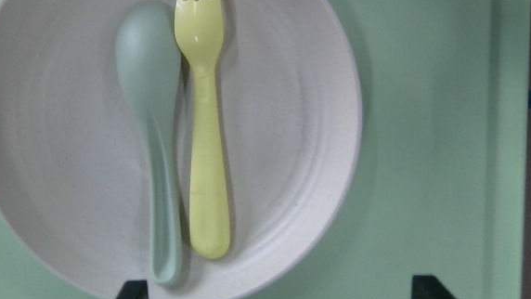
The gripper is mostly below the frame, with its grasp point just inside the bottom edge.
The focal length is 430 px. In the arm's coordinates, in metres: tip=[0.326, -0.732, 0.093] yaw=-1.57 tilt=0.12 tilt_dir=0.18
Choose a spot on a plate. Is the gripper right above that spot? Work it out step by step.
Plate: pixel (58, 149)
Going straight down, the gripper lands at: (271, 241)
Error right in the image ≈ -0.119 m
Error up in the image ≈ 0.052 m
Image right, in the arm's axes = (cos(yaw), sin(yaw)) = (cos(-1.57), sin(-1.57)) = (0.001, -1.000)
Image up, in the arm's axes = (-sin(yaw), cos(yaw)) = (1.000, 0.001)
Move = error right × image right + error up × image up = -0.119 × (0.001, -1.000) + 0.052 × (1.000, 0.001) = (0.052, 0.119) m
Target = tip + move = (0.326, -0.732) + (0.052, 0.119) = (0.378, -0.613) m
Distance to move = √(0.052² + 0.119²) = 0.130 m
Lined up (within 0.02 m)? 0.130 ≥ 0.02, so no
